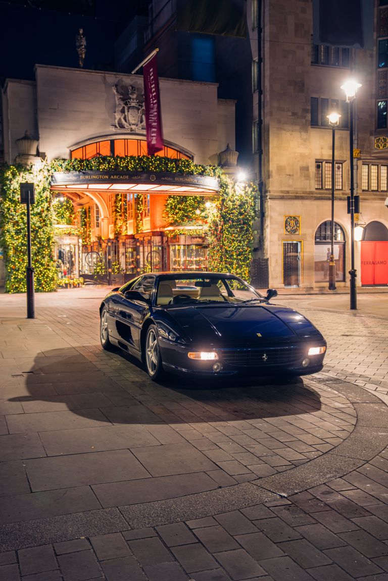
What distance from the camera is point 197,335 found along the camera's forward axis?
22.5 ft

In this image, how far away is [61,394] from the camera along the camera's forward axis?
7168 millimetres

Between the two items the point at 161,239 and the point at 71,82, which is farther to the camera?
the point at 161,239

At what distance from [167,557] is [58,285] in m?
26.4

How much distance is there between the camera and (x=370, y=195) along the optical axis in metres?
32.3

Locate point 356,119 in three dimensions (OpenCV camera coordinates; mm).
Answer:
(8538, -8988, 31875)

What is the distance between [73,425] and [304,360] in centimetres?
277

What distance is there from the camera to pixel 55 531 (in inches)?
142

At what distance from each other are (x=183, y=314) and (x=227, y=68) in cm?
3060

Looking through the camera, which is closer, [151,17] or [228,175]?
[228,175]

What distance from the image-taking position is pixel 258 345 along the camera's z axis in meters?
6.81

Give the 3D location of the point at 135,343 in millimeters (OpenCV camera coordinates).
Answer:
(-809, 733, 8359)

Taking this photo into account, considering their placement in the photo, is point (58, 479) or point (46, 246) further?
point (46, 246)

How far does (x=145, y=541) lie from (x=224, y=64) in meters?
35.2

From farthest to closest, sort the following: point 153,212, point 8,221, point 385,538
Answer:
point 153,212, point 8,221, point 385,538

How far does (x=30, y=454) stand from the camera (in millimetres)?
5051

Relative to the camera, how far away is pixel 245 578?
3102 mm

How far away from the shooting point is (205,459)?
16.1 feet

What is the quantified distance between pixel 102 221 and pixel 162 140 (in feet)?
61.1

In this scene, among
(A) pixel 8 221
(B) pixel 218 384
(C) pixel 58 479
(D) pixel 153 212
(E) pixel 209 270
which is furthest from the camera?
(D) pixel 153 212

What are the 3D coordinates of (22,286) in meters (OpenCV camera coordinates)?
(-7.28, -0.16, 25.83)

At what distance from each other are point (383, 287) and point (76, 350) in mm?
25084

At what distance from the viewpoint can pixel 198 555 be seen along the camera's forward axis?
3.33 meters
